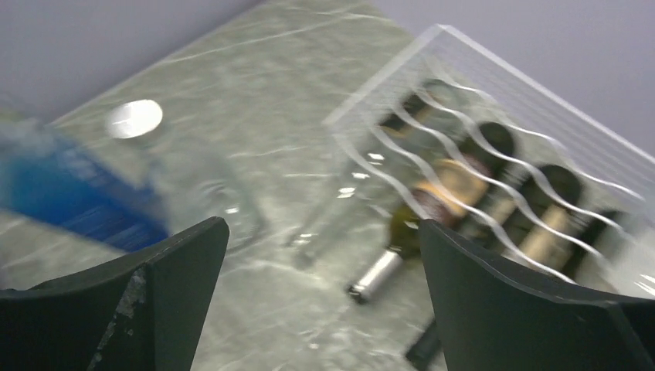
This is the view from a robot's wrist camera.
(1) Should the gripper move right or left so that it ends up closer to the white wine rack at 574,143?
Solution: Right
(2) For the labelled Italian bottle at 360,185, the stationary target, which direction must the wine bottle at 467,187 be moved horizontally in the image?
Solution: Left
